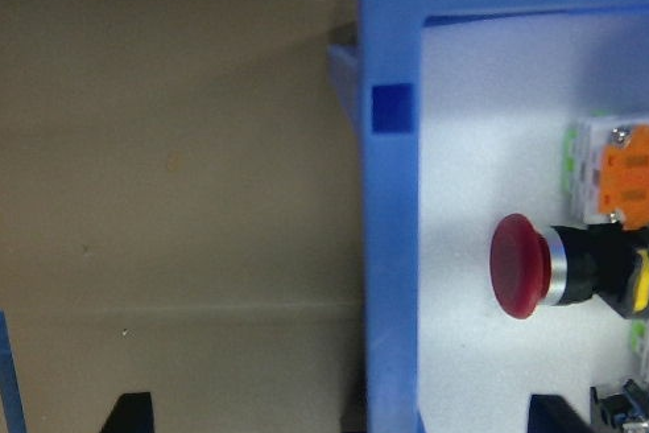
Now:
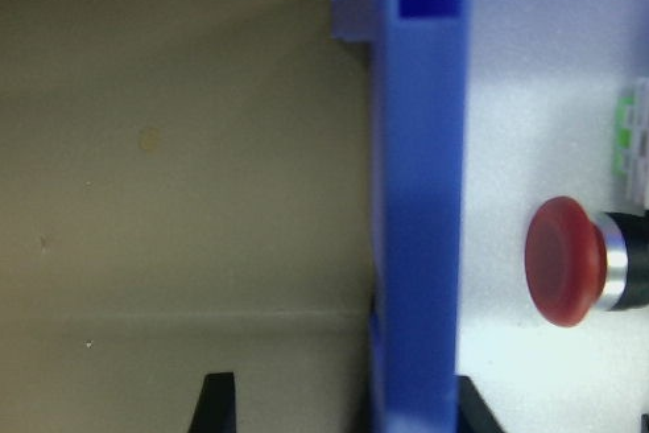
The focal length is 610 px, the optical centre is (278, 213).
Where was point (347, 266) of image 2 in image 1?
[343, 265]
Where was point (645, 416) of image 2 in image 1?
[593, 388]
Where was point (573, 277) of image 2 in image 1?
[523, 281]
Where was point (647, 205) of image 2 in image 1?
[585, 220]
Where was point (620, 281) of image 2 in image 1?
[561, 284]
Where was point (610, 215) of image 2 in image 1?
[555, 229]
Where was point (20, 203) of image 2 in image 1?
[65, 217]
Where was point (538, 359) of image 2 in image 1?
[503, 342]
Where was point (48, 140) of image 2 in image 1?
[88, 163]
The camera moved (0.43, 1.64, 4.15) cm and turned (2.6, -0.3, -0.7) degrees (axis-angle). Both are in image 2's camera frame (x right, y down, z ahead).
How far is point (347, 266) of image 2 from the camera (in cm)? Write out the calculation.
Match in image 1: (343, 265)
Lens distortion: small
With the camera's turn undone = (343, 265) rotated by (-2.6, 0.3, 0.7) degrees = (346, 294)
Parallax in y = 294 − 266 = 28 px
Pixels from centre = 294 − 213 = 81 px
Depth = (focal length × move down − pixels from centre × move ahead) / parallax = (610 × 1.64 − 81 × 4.15) / 28 = (1000.4 − 336.15) / 28 = 664.25 / 28 = 23.7 cm
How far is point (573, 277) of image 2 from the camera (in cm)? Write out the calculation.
Match in image 1: (523, 281)
Lens distortion: small
With the camera's turn undone = (523, 281) rotated by (-2.6, 0.3, 0.7) degrees = (527, 312)
Parallax in x = 527 − 573 = -46 px
Pixels from centre = 527 − 278 = 249 px
Depth = (focal length × move right − pixels from centre × move ahead) / parallax = (610 × 0.43 − 249 × 4.15) / (-46) = (262.3 − 1033.35) / (-46) = -771.05 / (-46) = 16.8 cm
